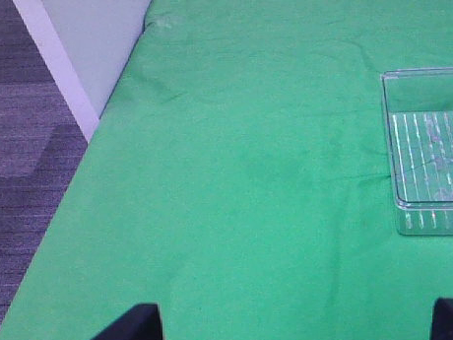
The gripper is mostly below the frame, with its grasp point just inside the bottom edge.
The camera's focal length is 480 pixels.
**Question:** How far must the arm move sideways so the gripper is aligned with the green cloth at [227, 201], in cm?
**Answer:** left: 6 centimeters

**Question:** How far forward along the gripper's pointing direction does the green cloth sit relative to the gripper's fingertips, in cm?
**Answer:** 35 centimeters

